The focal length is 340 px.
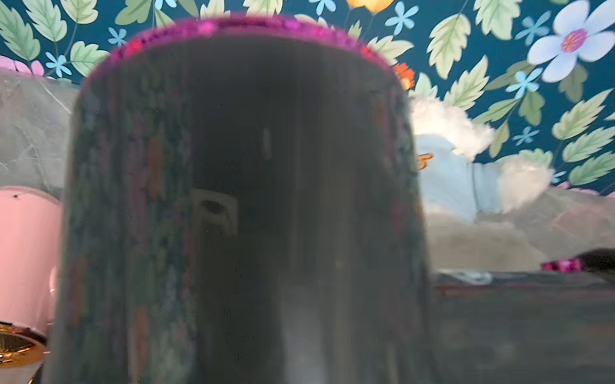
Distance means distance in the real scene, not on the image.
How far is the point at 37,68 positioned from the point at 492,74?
61.4cm

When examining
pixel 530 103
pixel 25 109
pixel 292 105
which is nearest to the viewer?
pixel 292 105

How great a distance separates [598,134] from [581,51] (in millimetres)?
139

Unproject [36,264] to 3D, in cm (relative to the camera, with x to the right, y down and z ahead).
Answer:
(-19.2, 4.8, 20.8)

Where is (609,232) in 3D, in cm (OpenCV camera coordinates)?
(44.2, 6.1, 57.6)

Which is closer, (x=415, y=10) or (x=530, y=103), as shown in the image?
(x=415, y=10)

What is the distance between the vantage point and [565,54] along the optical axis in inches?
18.57

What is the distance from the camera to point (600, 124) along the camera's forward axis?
53.7 centimetres

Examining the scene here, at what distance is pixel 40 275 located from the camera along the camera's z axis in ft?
0.676

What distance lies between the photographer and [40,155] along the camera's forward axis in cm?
33.3

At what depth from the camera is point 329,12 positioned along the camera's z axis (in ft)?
1.398

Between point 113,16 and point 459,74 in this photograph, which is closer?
point 113,16

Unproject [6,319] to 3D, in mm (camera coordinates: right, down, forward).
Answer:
(-185, 73, 175)

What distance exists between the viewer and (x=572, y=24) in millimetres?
449

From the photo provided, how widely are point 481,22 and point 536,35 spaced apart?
0.224 ft

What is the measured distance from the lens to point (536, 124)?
20.98 inches

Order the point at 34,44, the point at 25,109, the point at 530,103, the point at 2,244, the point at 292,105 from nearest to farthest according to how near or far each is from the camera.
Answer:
the point at 292,105
the point at 2,244
the point at 25,109
the point at 34,44
the point at 530,103

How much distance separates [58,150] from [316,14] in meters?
0.338

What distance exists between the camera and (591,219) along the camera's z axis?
1.915 feet

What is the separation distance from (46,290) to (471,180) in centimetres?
38.9

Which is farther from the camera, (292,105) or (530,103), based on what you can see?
(530,103)

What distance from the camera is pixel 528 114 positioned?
1.712ft

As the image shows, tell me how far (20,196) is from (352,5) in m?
0.391
